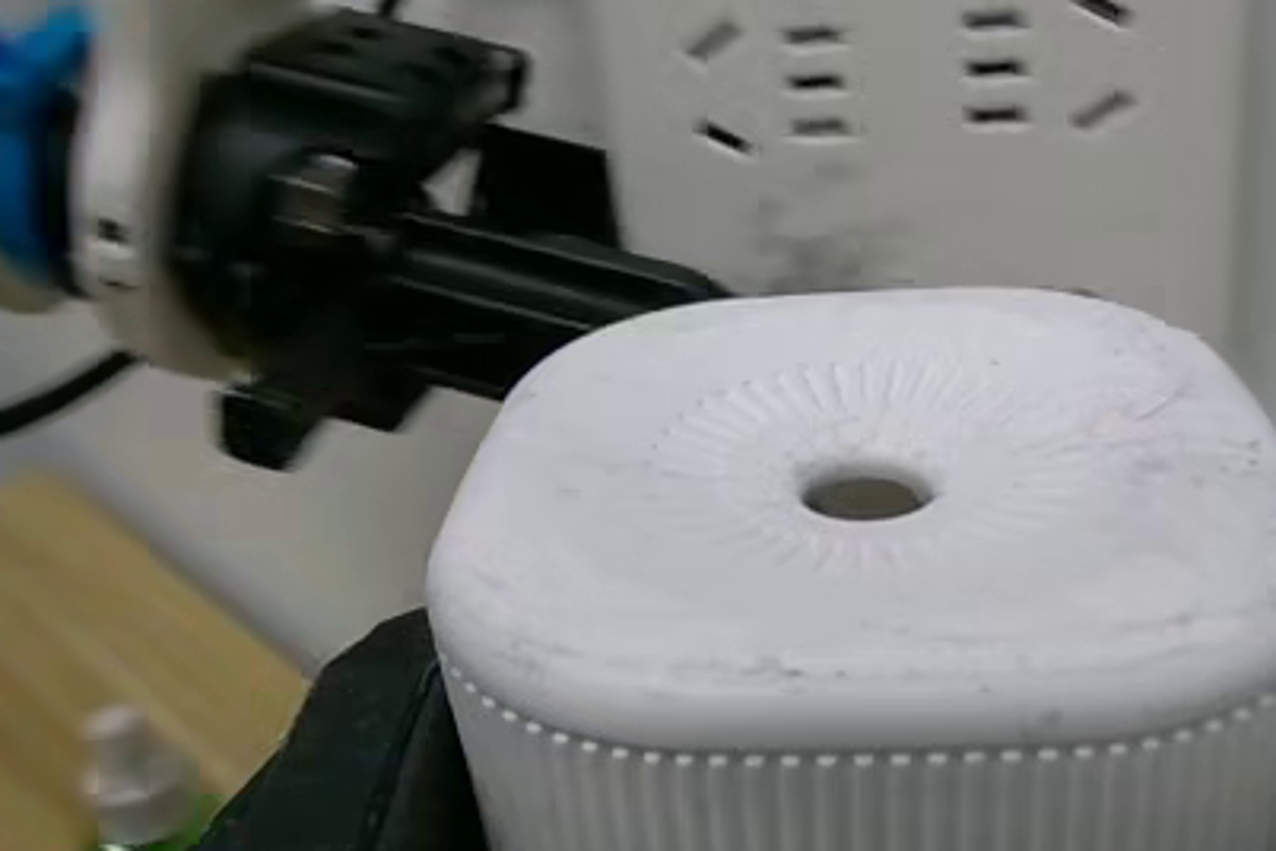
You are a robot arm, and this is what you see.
Can I get the width of the small white cap at (141, 789) in mm? Reply in plain English.
=> 30 mm wide.
Work out how far the small white cap at (141, 789) is from the camera's viewpoint. Give it in mm. Reply in plain English.
=> Roughly 356 mm from the viewpoint.
How much distance separates the camera from the small white rounded plastic heater at (890, 630) in mm? Reply in plain English.
=> Roughly 66 mm.
